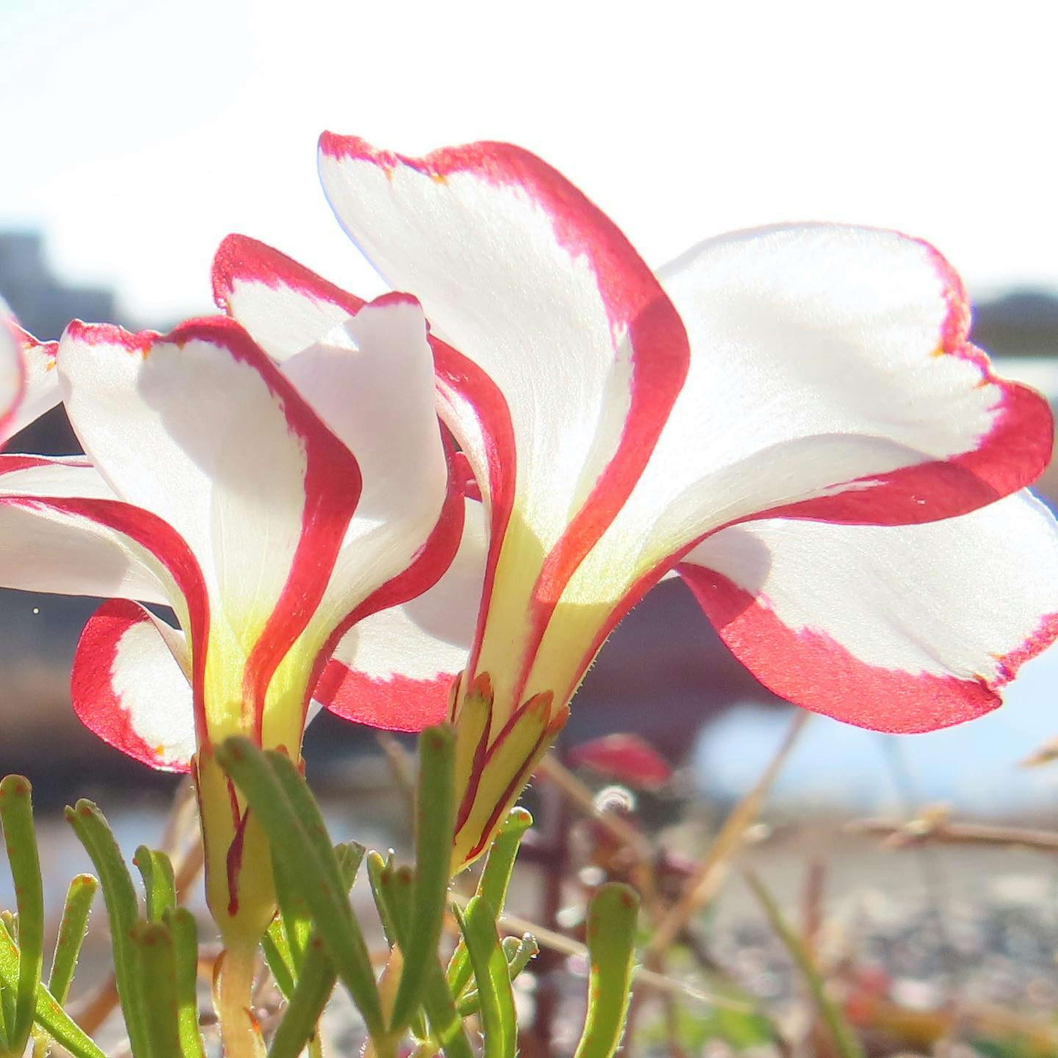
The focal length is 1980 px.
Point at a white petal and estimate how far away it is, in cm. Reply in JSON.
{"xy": [214, 458], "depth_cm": 6.3}
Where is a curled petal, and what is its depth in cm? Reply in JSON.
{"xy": [527, 345], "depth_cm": 6.5}
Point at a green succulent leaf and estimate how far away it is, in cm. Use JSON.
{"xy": [310, 858], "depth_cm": 5.8}
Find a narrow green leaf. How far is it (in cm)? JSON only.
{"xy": [428, 863], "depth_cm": 6.0}
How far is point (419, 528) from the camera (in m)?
0.07
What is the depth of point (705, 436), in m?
0.07
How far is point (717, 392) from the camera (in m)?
0.07
